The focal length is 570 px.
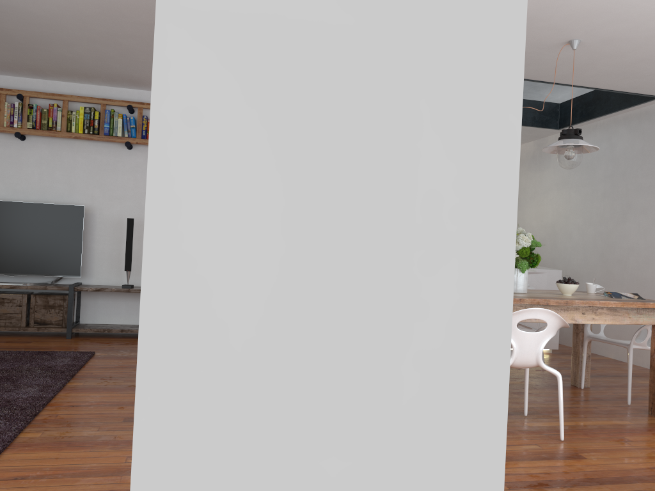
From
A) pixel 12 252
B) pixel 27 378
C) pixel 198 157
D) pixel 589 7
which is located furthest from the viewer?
pixel 12 252

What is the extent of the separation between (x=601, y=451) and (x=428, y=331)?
2.25m

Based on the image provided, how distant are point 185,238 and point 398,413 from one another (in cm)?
57

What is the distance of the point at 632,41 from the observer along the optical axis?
3.93m

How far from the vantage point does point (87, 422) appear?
2.96 meters

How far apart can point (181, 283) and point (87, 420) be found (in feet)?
7.51

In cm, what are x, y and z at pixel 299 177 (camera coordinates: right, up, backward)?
(-6, 14, -115)

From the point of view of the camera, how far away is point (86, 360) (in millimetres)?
4351

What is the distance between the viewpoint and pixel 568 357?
5.70m

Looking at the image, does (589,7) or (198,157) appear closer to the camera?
(198,157)

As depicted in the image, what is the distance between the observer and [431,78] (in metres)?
1.22

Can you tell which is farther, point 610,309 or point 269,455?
point 610,309

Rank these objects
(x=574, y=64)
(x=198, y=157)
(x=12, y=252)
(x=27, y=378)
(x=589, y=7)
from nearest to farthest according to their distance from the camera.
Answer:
(x=198, y=157) < (x=589, y=7) < (x=27, y=378) < (x=574, y=64) < (x=12, y=252)

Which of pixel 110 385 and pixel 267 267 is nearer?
pixel 267 267

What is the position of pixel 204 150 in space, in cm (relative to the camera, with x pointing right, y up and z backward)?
(-24, 19, -111)

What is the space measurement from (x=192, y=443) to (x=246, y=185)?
1.70 ft

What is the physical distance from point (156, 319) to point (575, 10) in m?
3.41

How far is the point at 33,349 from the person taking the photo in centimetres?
477

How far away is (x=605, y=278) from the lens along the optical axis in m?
5.93

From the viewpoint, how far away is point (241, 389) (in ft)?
3.71

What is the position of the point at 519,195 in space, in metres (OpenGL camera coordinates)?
(2.58, 0.67, -7.61)

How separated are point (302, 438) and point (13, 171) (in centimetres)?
548

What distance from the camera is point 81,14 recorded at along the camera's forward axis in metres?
3.93
